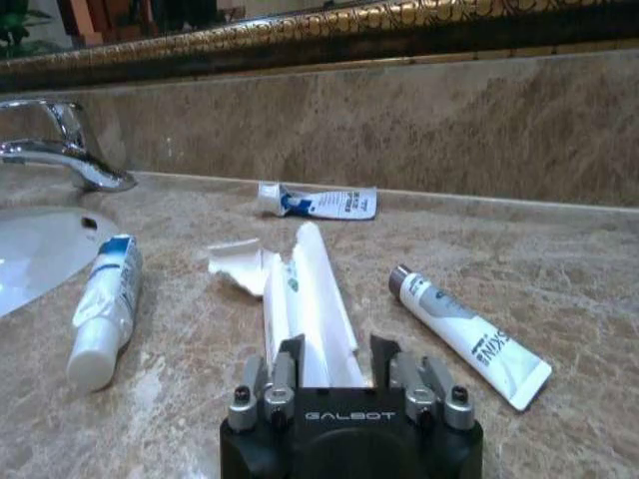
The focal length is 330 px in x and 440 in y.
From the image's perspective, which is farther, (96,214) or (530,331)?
(96,214)

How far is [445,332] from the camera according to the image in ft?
0.733

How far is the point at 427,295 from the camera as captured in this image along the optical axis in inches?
9.49

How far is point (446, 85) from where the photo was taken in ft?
1.267

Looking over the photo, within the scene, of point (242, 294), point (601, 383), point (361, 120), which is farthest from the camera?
point (361, 120)

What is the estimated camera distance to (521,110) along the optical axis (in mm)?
363

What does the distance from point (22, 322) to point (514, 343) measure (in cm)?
40.6

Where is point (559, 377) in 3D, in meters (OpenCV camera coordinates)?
(0.149, 0.061, 0.201)

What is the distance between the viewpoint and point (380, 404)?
0.135 metres

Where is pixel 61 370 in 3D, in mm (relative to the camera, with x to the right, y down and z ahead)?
(-196, 70, 245)

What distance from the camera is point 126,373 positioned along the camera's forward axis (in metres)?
0.237

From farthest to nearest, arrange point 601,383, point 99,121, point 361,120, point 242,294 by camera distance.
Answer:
point 99,121, point 361,120, point 242,294, point 601,383

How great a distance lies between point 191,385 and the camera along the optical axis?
0.223 m

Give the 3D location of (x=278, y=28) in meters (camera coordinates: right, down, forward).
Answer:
(-0.057, -0.219, 0.435)

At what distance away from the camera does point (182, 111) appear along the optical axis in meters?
0.560

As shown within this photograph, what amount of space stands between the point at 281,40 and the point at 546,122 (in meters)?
0.333

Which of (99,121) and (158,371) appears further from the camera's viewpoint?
(99,121)

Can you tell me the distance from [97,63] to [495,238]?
27.03 inches

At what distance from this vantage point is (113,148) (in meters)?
0.659

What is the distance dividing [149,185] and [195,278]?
1.072ft

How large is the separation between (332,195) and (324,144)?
0.073 meters

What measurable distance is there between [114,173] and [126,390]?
46.2 centimetres

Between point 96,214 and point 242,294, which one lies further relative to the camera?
point 96,214
